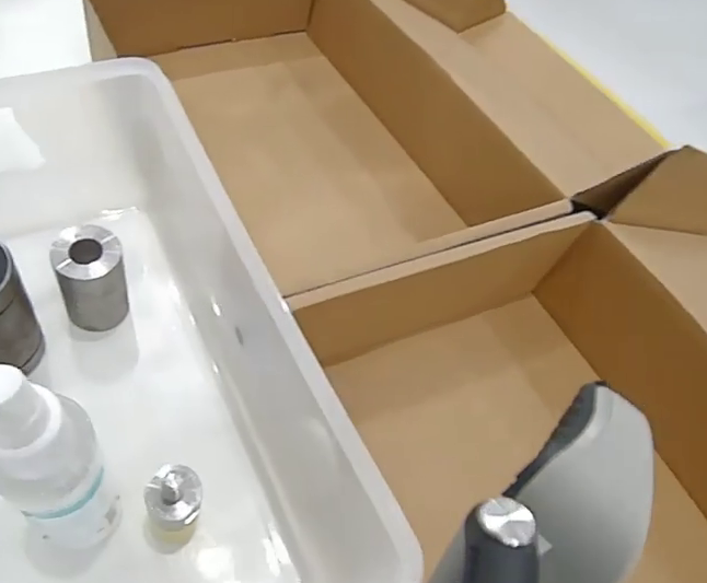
> how far is the small white bottle seen at column 41, row 454 from the grey metal cylinder seen at column 93, row 276 in real life
In centimetres, please. Just the number.
13.1
> Quick sanity check: the small white bottle seen at column 41, row 454 more than 30 cm out from the camera?
no
> Along the optical axis, what's the offset from the spot at pixel column 227, row 439 to the spot at pixel column 637, row 344, in centimetres? Just the number.
6.7
> Find the distance between the grey metal cylinder seen at column 93, row 276 and the camera. In centimetres, please. Just the number.
25.2
